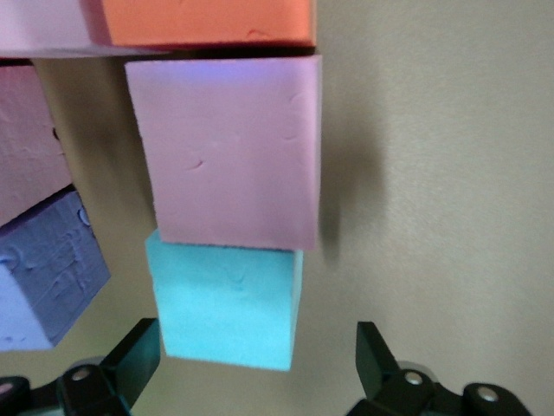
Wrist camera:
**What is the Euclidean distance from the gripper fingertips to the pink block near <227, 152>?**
0.099 metres

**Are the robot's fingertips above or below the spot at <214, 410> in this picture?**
above

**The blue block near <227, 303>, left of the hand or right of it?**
left

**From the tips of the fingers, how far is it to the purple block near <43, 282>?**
0.109 metres

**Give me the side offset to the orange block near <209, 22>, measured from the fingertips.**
0.009 metres to the left

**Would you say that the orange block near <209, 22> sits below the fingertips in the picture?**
no

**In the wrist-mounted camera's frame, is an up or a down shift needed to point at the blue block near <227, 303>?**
up

